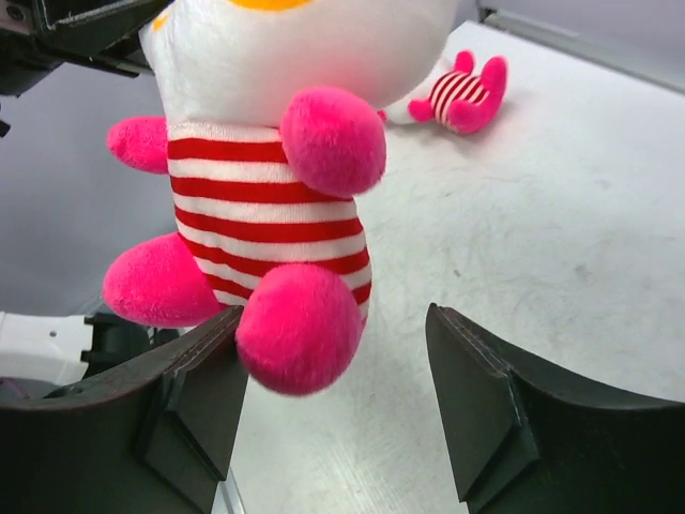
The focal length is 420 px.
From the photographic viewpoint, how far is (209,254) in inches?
6.06

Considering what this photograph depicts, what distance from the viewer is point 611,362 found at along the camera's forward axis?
385 millimetres

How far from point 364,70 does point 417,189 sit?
48.7cm

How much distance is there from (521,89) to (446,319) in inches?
23.80

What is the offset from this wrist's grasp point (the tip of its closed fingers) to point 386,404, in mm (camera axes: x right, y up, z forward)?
(52, -139, 298)

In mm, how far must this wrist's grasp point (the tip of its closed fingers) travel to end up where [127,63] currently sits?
165

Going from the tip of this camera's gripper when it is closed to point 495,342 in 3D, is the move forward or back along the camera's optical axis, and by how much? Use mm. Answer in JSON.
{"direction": "back", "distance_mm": 46}

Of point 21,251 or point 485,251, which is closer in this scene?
point 485,251

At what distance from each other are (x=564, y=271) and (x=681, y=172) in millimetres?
170

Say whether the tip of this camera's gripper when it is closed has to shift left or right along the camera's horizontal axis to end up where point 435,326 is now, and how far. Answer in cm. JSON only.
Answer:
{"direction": "right", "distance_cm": 3.4}

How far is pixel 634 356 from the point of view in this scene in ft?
1.250

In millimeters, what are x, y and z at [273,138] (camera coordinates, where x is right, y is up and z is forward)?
(-20, 35, 128)

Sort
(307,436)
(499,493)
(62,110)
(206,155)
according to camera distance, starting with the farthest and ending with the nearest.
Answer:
(62,110) > (307,436) > (206,155) > (499,493)

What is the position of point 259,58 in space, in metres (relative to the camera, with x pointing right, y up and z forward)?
(-0.022, 0.054, 0.115)

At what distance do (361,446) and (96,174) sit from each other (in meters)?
0.543

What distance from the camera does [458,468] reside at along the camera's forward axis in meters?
0.113

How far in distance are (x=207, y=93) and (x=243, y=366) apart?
3.25 inches

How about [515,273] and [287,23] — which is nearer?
[287,23]

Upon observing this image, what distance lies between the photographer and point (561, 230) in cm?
47.4

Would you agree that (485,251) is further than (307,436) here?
Yes

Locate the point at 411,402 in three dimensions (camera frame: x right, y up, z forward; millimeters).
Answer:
(74, -153, 438)

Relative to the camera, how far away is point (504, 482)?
81mm

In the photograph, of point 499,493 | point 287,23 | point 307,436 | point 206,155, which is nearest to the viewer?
point 499,493

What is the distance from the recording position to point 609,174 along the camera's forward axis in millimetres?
488

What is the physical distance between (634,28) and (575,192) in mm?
262

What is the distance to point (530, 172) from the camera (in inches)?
20.92

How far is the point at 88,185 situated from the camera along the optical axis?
0.638m
